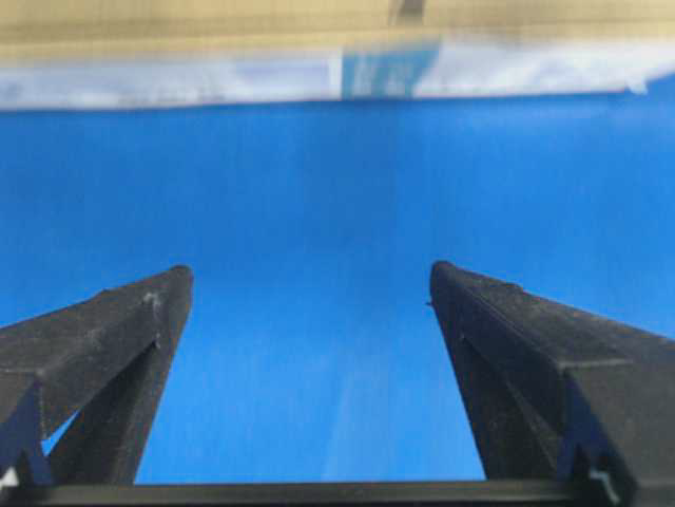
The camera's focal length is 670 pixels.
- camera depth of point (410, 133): 0.190 m
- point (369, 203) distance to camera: 0.192 m
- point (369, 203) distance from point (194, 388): 0.073 m
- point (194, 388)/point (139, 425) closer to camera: point (139, 425)
